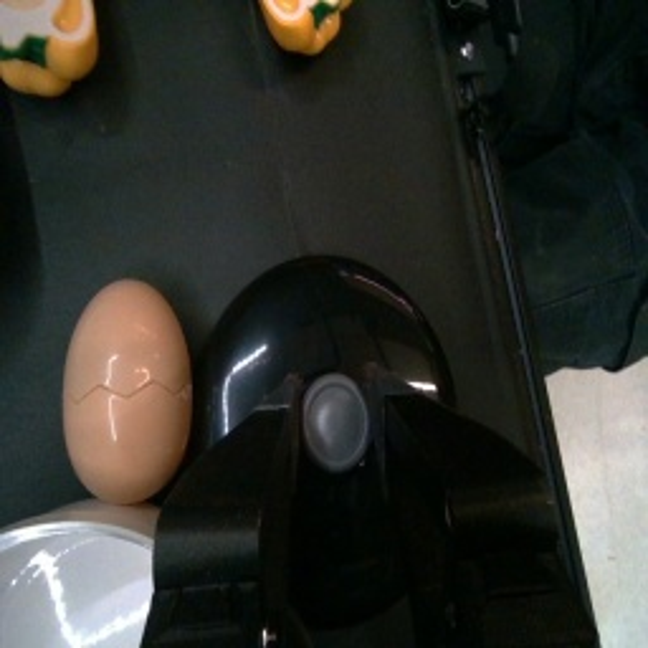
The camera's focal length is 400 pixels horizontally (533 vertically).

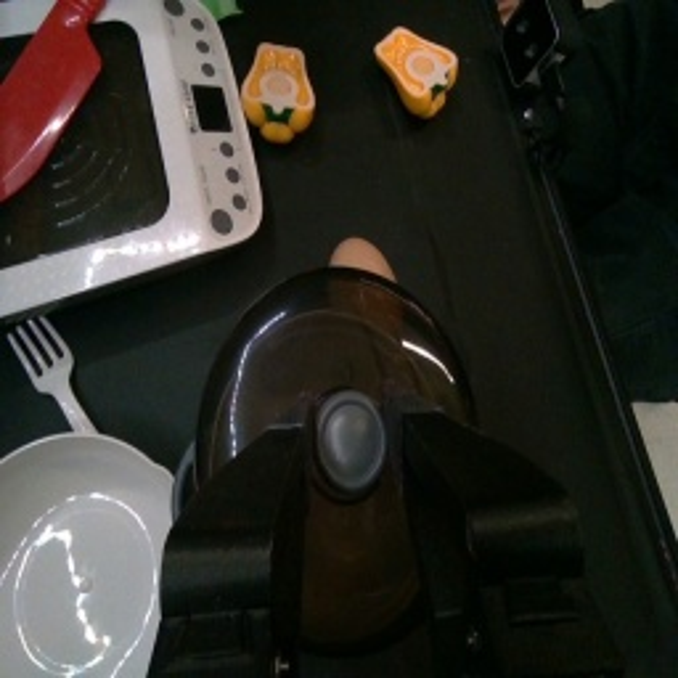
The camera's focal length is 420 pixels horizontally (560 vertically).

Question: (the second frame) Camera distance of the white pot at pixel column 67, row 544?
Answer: 211 millimeters

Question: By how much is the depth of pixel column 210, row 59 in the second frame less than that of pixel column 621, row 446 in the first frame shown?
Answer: 675 millimeters

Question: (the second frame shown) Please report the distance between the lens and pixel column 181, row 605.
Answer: 69 millimeters

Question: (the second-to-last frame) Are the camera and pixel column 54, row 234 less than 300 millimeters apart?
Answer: yes

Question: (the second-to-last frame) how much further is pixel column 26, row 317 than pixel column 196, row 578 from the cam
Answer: 94 millimeters

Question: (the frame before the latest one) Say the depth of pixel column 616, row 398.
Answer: 955 millimeters

